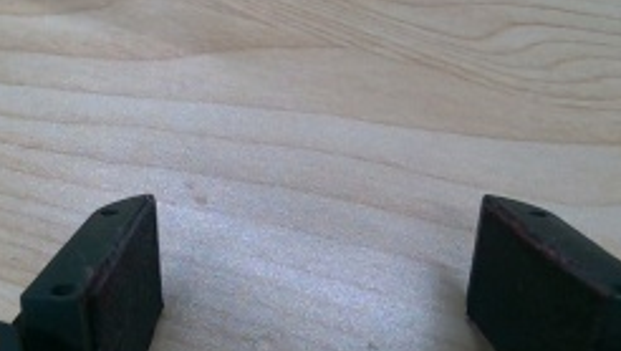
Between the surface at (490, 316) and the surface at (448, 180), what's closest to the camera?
the surface at (490, 316)
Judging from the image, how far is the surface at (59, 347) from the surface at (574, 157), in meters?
0.119 metres
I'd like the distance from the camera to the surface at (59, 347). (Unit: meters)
0.062 metres
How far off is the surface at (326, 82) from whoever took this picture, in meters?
0.141 metres
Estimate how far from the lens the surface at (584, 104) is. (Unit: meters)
0.142 metres
